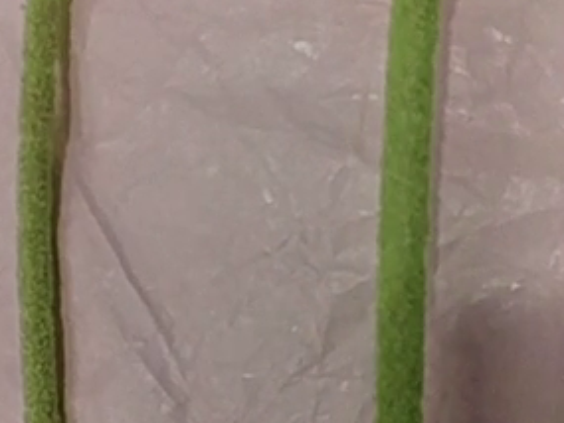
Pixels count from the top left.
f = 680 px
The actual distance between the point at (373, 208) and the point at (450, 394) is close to 1.2 inches.
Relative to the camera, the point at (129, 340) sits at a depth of 4.3 inches.
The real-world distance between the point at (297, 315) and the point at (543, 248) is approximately 1.5 inches.
